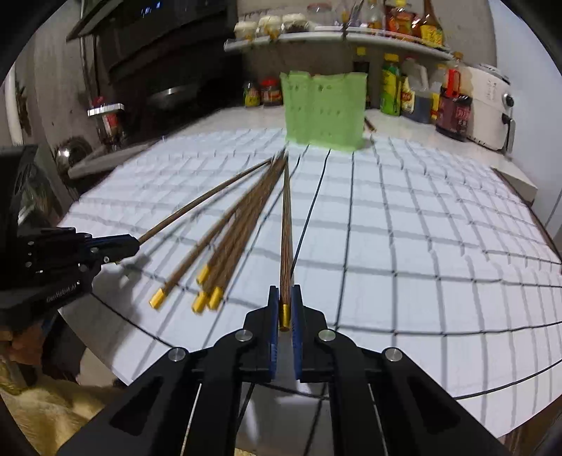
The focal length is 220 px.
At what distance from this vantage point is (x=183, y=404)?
0.150ft

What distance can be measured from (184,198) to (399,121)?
2.146 feet

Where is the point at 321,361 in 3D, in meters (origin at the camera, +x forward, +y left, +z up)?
(0.064, -0.013, -0.041)

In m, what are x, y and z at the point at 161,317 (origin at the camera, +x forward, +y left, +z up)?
(0.138, 0.093, -0.059)

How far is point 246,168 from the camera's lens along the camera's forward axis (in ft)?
0.987

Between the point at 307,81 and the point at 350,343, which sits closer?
the point at 350,343

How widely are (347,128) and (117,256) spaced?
34.9cm

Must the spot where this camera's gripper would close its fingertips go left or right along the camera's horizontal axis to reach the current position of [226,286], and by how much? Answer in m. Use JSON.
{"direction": "left", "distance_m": 0.044}

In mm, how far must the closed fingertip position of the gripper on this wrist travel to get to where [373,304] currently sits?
61

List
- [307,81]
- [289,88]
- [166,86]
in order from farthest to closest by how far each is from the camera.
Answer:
[166,86] > [289,88] > [307,81]

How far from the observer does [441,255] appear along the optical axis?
0.156m

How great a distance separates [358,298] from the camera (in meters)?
0.140

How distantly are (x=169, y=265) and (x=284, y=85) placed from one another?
33.2cm

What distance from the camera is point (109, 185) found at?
1.128ft

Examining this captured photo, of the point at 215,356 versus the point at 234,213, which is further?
the point at 234,213

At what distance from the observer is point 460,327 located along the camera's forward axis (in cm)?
10.7

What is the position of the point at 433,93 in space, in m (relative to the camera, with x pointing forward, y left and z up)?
(0.473, -0.512, 0.502)

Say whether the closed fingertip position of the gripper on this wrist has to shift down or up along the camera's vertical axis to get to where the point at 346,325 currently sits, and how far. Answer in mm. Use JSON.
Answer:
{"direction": "down", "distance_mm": 19}

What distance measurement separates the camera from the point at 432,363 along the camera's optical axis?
96mm

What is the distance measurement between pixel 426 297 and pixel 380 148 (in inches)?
12.17

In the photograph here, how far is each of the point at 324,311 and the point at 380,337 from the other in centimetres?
4.1

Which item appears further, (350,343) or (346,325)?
(346,325)

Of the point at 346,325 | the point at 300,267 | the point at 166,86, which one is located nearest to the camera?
the point at 346,325

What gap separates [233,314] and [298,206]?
5.14 inches

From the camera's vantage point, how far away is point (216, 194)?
0.254 meters

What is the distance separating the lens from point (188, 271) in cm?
16.9

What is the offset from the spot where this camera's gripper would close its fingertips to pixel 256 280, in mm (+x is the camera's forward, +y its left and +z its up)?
(29, 21, 7)
